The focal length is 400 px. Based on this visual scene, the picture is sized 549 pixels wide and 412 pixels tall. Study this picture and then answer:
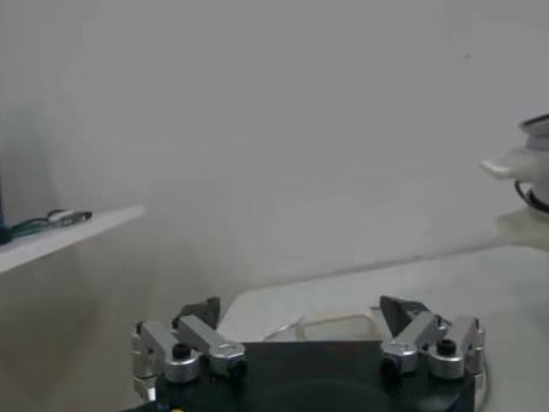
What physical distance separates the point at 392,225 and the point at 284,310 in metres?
0.250

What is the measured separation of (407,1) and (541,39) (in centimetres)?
21.7

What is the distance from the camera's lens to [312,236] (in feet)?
2.464

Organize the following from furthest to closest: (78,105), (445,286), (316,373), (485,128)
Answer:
(78,105) > (485,128) > (445,286) > (316,373)

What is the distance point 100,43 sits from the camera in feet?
2.485

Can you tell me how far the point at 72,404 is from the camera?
92.2 cm

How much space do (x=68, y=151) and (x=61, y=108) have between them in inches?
3.29

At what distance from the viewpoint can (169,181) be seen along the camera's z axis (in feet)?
2.562

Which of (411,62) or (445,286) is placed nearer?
(445,286)

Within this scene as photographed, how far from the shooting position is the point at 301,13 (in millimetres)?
685

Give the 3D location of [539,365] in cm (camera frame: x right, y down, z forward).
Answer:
(24.9, 14.9, 36.8)

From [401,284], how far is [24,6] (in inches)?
33.85

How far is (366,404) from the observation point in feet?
0.429

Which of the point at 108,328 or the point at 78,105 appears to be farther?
the point at 108,328

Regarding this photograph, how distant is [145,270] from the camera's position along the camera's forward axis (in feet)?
2.708

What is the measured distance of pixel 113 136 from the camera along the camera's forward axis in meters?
0.786

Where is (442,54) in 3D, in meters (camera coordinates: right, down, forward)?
(0.276, -0.248, 0.656)

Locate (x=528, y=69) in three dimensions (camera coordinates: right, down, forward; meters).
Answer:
(0.408, -0.218, 0.638)

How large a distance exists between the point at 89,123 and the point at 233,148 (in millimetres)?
297

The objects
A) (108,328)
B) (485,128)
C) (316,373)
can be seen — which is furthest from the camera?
(108,328)

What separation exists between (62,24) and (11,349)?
0.727m

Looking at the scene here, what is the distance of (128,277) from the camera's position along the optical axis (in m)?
0.836

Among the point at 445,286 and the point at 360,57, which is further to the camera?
the point at 360,57
